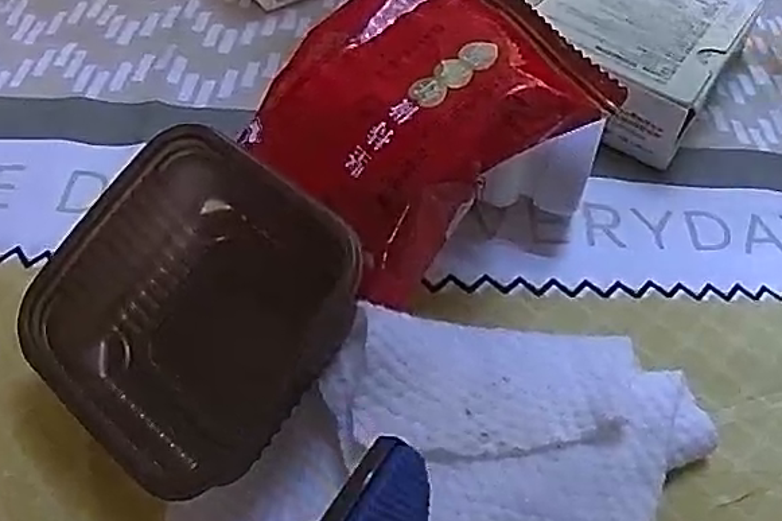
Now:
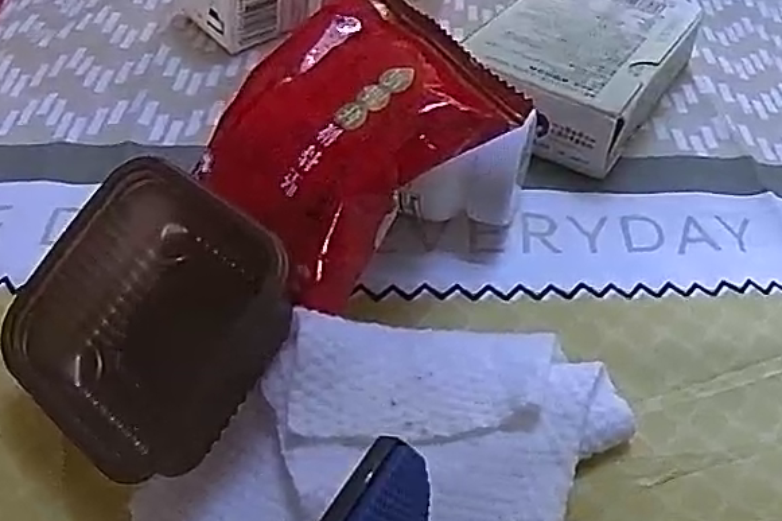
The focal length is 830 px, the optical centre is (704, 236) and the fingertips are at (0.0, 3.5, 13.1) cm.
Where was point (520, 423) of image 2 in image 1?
[603, 437]
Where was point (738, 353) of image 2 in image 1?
out of view
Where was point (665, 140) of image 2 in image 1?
[725, 132]
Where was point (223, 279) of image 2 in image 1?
[270, 263]
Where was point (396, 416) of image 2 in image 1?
[471, 426]
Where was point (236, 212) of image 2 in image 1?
[295, 191]
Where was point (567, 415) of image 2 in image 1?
[653, 429]
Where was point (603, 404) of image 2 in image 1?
[687, 417]
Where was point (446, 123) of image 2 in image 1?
[534, 106]
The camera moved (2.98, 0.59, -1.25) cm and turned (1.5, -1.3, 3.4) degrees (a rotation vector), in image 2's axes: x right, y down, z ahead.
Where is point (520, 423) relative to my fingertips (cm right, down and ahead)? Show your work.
In image 1: (603, 437)
Lens distortion: small
Without the rotation = (603, 437) rotated by (-1.5, 1.3, -3.4) degrees = (634, 465)
Disparity in x = 634 − 520 = 114 px
Pixels from centre = 634 − 704 = -70 px
Depth = (focal length × move right − pixels from centre × move ahead) ÷ disparity = (830 × 2.98 − (-70) × (-1.25)) ÷ 114 = (2473.4 − 87.5) ÷ 114 = 2385.9 ÷ 114 = 20.9 cm
Right of the camera ≈ -4.8 cm
Down from the camera ≈ 4.9 cm
From the fingertips = (right, down, depth) − fingertips = (-4.8, 4.9, 20.9) − (0.0, 3.5, 13.1) = (-4.8, 1.4, 7.8) cm
Would the fingertips close on that exact spot? no
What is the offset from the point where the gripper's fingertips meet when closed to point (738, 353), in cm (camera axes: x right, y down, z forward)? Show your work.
In image 1: out of view, so can't triangulate
Estimated depth ≈ 26.1 cm
Right of the camera = (x − centre x) × depth ÷ focal length = (738 − 704) × 26.1 ÷ 830 = 1.1 cm
Down from the camera = (y − centre y) × depth ÷ focal length = (353 − 236) × 26.1 ÷ 830 = 3.7 cm
From the fingertips = (right, down, depth) − fingertips = (1.1, 3.7, 26.1) − (0.0, 3.5, 13.1) = (1.1, 0.2, 13.0) cm
Would the fingertips close on that exact spot? no
